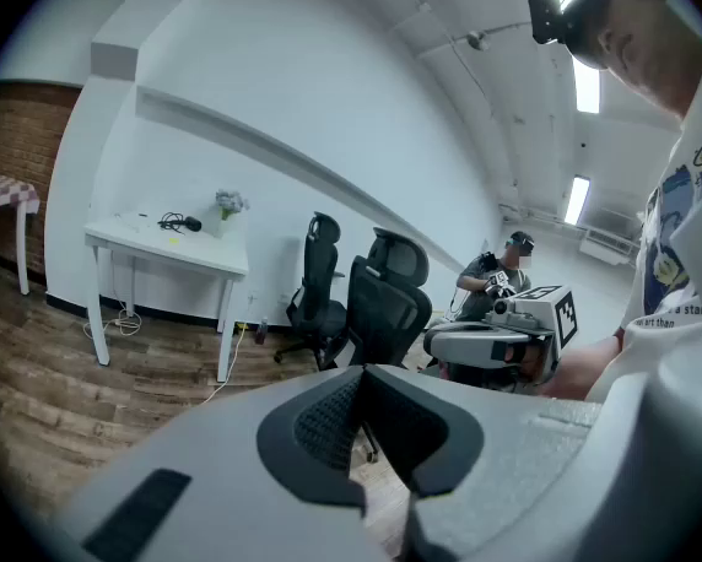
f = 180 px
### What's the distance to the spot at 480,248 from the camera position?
Depth: 129.6in.

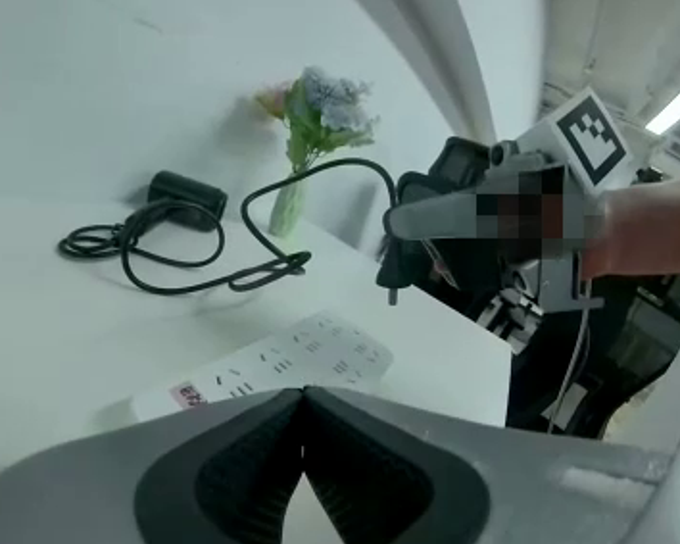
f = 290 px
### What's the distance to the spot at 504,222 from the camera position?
Depth: 7.5in.

